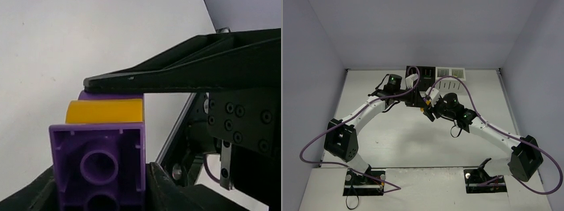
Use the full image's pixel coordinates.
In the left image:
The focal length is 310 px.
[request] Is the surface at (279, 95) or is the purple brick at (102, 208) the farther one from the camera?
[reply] The surface at (279, 95).
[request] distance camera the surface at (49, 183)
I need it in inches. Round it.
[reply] About 4 inches.
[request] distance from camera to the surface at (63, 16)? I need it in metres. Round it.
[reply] About 0.38 metres.
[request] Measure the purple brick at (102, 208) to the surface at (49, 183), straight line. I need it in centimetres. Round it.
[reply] About 2 centimetres.
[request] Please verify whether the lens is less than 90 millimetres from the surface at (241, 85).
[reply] Nope.
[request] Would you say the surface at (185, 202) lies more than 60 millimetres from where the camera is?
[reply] Yep.
